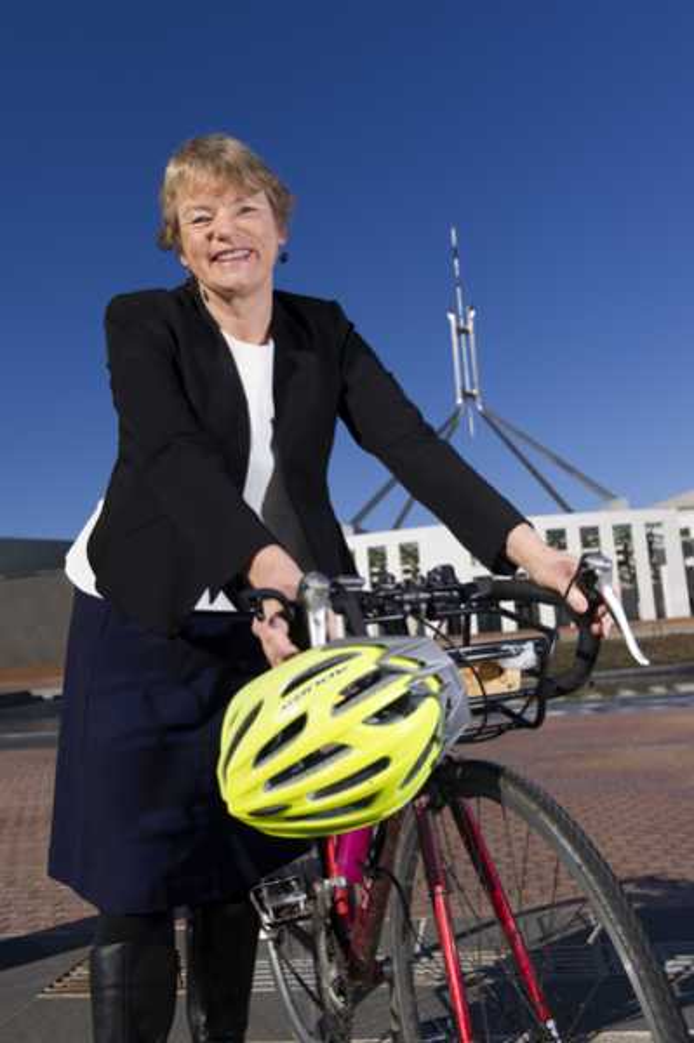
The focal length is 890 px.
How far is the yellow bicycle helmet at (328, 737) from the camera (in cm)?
101.9
